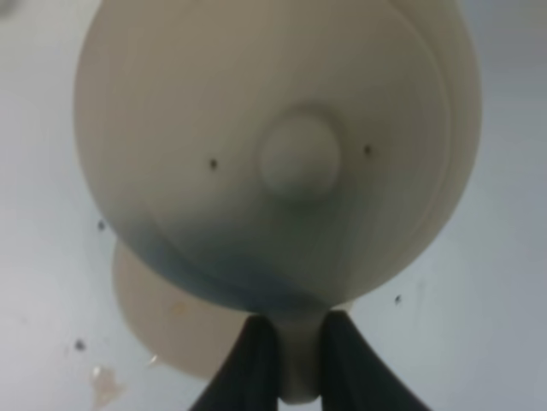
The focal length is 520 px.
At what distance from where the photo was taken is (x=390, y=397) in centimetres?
8.1

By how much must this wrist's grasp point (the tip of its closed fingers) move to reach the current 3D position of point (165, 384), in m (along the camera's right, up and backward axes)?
(-0.057, -0.058, -0.140)

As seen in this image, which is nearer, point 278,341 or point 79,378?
point 278,341

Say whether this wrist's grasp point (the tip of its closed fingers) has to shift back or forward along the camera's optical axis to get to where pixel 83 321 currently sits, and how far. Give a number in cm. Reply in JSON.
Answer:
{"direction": "forward", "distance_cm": 12.9}

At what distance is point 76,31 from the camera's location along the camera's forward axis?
0.755 feet

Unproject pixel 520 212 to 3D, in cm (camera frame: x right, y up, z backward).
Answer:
(12.5, -0.3, -26.8)

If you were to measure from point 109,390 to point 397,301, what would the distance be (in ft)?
0.49

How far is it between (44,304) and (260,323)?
171 millimetres

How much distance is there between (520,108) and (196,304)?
18.6cm

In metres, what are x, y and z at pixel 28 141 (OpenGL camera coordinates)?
(-0.110, 0.029, -0.234)

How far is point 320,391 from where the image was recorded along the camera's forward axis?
111 mm

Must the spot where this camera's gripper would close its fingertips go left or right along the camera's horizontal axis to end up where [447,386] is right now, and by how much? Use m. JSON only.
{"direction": "right", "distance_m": 0.088}

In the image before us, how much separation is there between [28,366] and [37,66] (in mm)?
138

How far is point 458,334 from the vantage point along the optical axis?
0.27 m

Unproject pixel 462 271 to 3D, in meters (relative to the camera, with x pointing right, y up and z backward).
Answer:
(0.096, -0.033, -0.269)

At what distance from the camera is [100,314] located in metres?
0.25

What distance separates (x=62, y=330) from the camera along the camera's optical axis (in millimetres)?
248

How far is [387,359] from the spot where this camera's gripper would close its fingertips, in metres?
0.17

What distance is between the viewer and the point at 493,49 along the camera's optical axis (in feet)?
0.83

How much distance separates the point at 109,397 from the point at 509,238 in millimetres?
216

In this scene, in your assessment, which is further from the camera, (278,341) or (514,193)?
(514,193)

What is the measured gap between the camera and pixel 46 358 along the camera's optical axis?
0.25 m

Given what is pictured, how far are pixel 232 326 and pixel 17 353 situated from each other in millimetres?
101

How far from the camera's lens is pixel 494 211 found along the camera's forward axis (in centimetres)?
26.7
